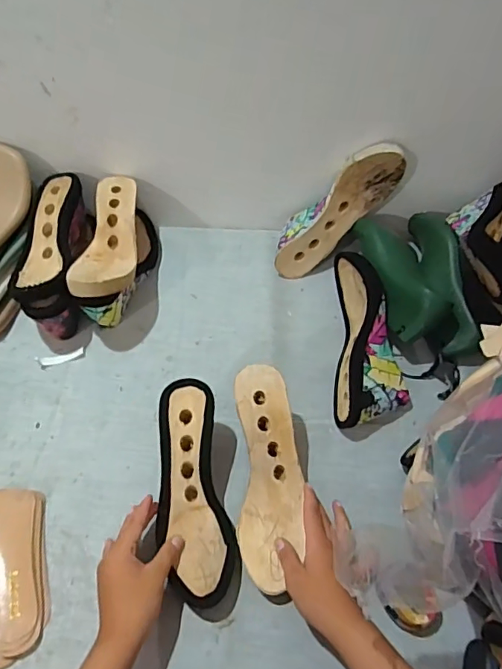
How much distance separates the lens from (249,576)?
0.532 meters

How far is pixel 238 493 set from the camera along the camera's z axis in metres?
0.596

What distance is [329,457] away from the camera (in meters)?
0.617

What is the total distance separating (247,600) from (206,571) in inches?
2.14

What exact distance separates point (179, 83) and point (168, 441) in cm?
45.4

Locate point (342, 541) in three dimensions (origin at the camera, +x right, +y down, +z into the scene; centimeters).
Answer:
(9.9, 22.3, 53.9)

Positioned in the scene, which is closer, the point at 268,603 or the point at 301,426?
the point at 268,603

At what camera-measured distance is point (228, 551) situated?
54.1 cm

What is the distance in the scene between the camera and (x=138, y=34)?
1.945 ft

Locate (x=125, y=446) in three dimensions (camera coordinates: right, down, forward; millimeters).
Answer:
(-159, 142, 633)

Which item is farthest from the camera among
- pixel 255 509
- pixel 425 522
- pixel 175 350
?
pixel 175 350

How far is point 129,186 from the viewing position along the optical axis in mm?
741

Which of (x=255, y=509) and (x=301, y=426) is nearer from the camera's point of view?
(x=255, y=509)

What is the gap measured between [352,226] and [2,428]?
0.567m

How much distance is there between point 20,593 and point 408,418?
1.597 ft

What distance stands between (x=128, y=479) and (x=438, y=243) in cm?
53.5

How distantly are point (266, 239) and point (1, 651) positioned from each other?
62.8 centimetres

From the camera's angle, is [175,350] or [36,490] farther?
[175,350]

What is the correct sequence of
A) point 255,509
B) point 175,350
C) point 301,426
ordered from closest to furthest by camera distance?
1. point 255,509
2. point 301,426
3. point 175,350

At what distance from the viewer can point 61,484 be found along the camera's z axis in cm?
60.2

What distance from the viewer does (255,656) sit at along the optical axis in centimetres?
50.1

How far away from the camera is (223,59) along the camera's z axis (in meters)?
0.643

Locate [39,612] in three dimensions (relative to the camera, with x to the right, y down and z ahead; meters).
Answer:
(-0.220, 0.290, 0.520)
